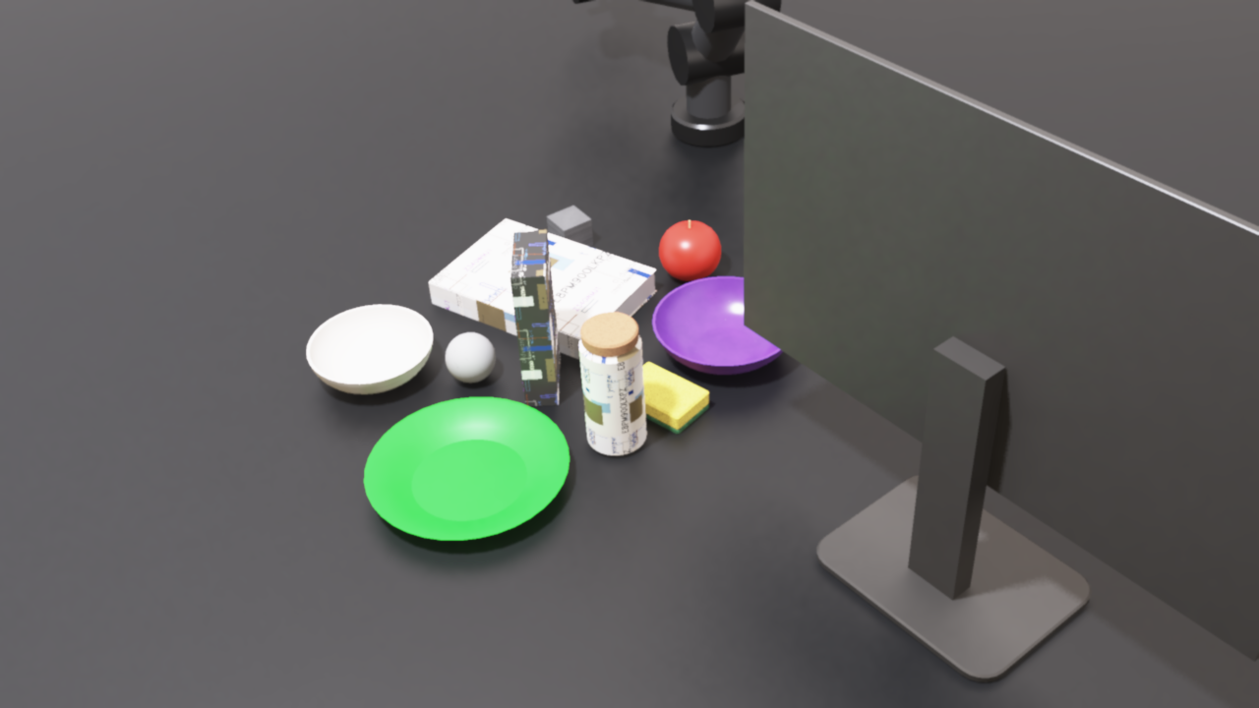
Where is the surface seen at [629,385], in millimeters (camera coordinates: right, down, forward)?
(-1, 33, 1424)

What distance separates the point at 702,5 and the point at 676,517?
0.706 m

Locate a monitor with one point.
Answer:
[1004,348]

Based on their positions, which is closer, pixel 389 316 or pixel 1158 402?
pixel 1158 402

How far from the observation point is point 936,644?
4.136 ft

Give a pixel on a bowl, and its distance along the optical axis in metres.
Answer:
[370,348], 1.642 metres

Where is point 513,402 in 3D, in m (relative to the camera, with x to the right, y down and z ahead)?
(-0.126, 0.053, 1.524)

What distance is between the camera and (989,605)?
1.293 m

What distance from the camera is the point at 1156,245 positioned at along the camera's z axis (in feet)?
3.177

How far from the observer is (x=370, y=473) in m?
1.450

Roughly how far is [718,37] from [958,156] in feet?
2.632

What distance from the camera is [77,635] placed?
133.0 centimetres

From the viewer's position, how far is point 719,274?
1730 mm

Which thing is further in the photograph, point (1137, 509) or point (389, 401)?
point (389, 401)

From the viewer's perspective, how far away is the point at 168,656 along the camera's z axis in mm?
1305

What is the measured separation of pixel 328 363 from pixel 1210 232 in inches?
39.63

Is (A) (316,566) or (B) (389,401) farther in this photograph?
(B) (389,401)

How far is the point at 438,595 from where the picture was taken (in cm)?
134.7

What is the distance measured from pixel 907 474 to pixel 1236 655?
0.354 meters
